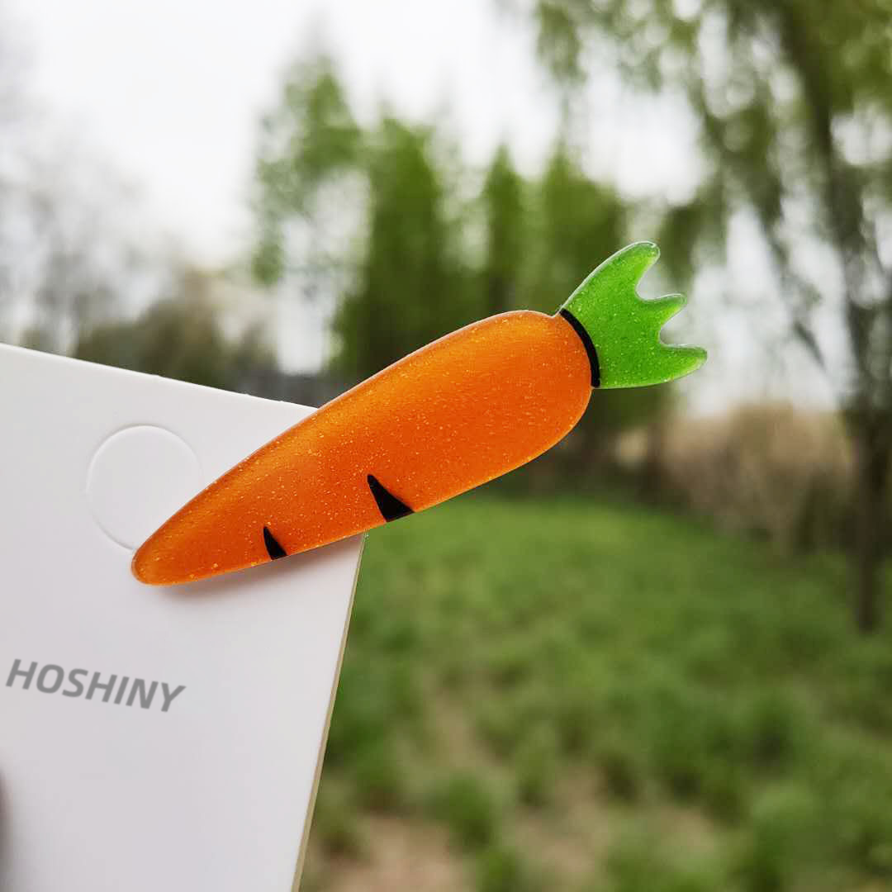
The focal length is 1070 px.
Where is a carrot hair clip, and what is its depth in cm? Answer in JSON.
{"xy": [427, 429], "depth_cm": 11.0}
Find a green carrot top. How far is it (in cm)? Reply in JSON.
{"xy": [631, 322], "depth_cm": 11.0}
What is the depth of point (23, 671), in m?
0.109
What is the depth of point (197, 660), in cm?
11.1
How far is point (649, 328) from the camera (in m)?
0.110
